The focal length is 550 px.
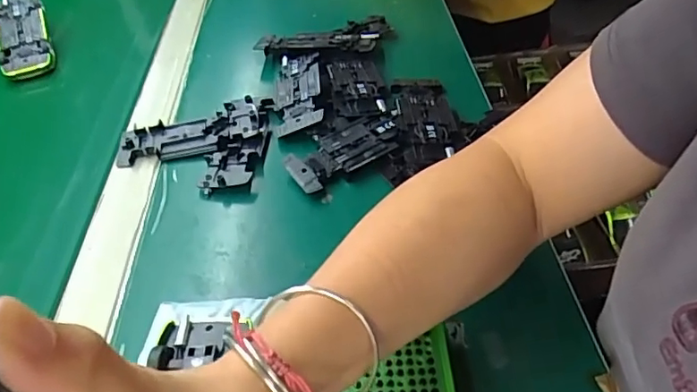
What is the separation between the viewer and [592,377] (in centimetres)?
32.6

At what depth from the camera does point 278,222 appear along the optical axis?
0.428 m

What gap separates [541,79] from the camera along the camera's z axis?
87.3 cm

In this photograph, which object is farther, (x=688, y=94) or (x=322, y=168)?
(x=322, y=168)

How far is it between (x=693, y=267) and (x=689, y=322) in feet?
0.066

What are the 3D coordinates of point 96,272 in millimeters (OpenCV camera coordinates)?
(-180, 54, 396)

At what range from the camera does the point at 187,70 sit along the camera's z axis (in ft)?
1.914

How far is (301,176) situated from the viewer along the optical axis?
1.441 feet

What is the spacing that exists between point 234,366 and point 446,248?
0.121m

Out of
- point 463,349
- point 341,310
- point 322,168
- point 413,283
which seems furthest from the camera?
point 322,168

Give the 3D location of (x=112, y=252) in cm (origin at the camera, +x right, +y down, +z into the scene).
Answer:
(-17.5, 4.1, 40.9)

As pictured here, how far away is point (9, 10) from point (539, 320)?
656mm

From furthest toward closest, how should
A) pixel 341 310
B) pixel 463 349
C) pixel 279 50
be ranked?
1. pixel 279 50
2. pixel 463 349
3. pixel 341 310

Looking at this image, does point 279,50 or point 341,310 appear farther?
point 279,50

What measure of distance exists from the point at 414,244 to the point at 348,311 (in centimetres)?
5.0

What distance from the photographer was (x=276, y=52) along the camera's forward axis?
0.575m

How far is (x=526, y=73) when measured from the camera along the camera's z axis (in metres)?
0.890

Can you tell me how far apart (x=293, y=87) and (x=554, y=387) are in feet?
1.090

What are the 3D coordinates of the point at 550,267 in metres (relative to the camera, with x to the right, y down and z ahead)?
(0.128, 0.044, 0.355)

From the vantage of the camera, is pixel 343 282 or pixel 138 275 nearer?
pixel 343 282

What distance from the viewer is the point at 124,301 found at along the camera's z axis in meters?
0.383

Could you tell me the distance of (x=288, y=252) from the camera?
0.401 metres

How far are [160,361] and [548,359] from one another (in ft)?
0.720
